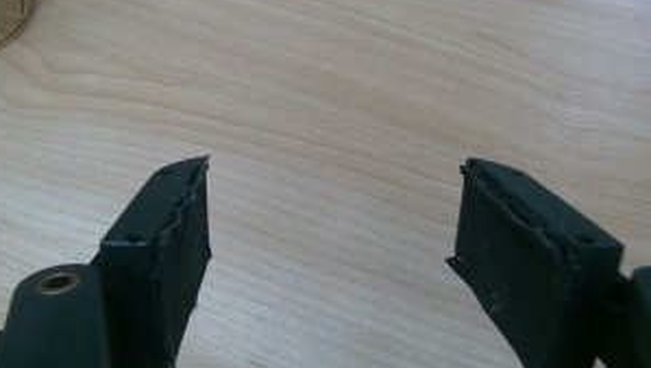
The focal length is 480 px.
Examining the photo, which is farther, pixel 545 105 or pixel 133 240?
pixel 545 105

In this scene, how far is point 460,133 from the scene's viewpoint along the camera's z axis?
0.695 feet

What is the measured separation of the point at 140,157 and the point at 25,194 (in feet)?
0.15

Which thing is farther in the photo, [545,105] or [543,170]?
[545,105]

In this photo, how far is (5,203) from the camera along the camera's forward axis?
0.591 ft

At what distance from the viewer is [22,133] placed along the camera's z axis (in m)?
0.20

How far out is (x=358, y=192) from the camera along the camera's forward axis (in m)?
0.19

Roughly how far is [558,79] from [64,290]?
23.4 cm

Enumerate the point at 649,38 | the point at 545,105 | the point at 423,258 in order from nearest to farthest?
the point at 423,258 → the point at 545,105 → the point at 649,38

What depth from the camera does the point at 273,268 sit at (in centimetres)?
17.3

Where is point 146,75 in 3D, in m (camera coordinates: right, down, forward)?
(-0.086, -0.053, 0.220)

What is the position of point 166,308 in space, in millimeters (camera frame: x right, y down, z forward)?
(-25, 20, 74)

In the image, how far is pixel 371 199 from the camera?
19.1 cm

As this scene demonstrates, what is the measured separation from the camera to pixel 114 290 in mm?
69

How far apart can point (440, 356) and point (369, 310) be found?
0.03 meters

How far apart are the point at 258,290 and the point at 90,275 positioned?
10.5cm

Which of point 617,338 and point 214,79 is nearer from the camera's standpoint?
point 617,338

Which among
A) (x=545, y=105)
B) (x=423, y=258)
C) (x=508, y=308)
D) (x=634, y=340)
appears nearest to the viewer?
(x=634, y=340)

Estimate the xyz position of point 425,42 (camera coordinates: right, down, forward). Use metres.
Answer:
(0.051, -0.072, 0.242)

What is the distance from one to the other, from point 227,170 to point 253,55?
6.9 centimetres

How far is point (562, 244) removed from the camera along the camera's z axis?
0.07 m

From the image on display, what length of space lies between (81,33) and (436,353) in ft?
0.73

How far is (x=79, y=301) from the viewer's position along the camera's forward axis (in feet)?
0.20
